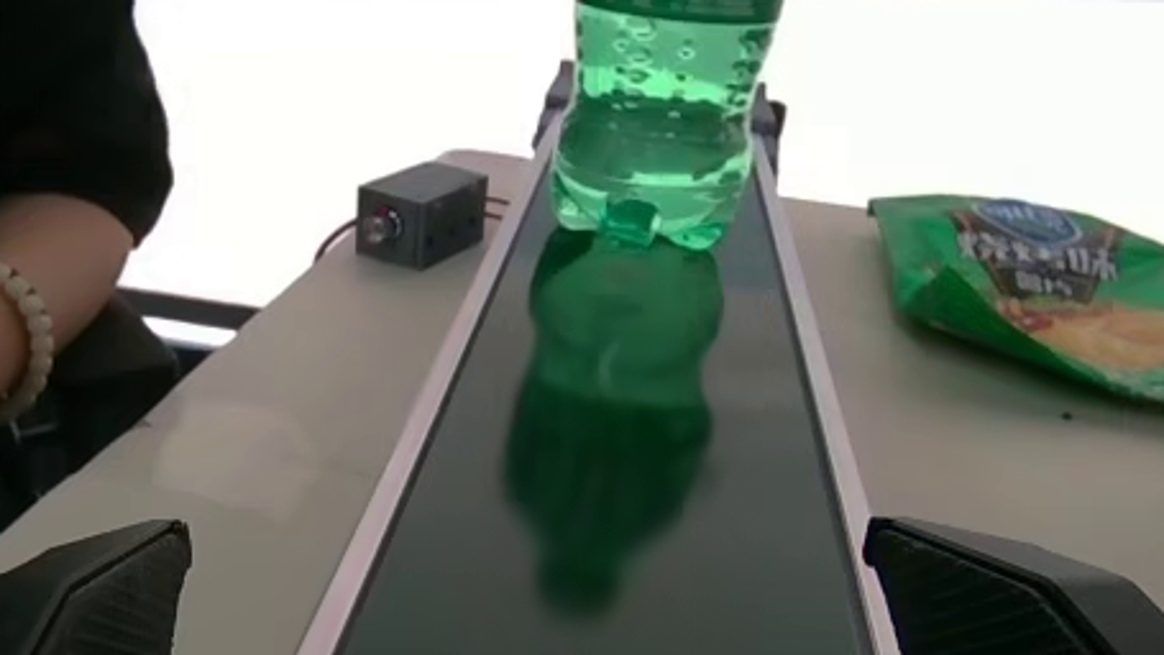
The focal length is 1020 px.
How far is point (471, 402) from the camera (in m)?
0.221
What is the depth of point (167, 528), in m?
0.096
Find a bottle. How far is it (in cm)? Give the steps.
Position in the image: (681, 42)
Opposite edges: (575, 27), (766, 48)
Size in pixels = sqrt((766 - 575)^2 + (48 - 27)^2) = 192 px
True size: about 5.5 cm
Depth = focal length * true size / size in pixels = 1020 * 5.5 / 192 = 29.2 cm
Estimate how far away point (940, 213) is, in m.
0.499
